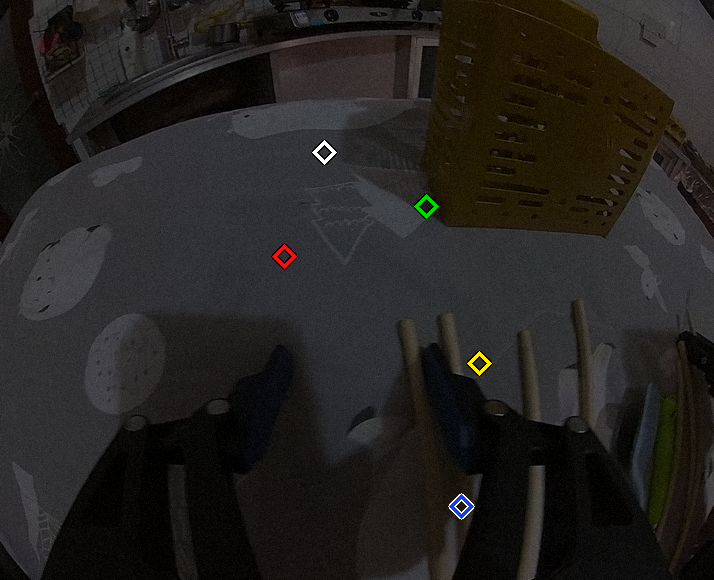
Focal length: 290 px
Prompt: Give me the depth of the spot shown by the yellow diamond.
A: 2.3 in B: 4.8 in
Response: B

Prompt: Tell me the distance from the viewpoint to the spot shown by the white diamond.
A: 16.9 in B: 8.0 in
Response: B

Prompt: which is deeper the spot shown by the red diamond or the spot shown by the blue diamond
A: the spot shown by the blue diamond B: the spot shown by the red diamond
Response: B

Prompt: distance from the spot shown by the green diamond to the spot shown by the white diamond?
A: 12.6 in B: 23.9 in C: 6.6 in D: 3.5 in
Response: D

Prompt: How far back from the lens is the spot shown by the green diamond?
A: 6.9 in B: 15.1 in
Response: A

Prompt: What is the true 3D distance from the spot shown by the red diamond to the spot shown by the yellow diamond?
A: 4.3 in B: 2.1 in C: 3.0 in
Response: A

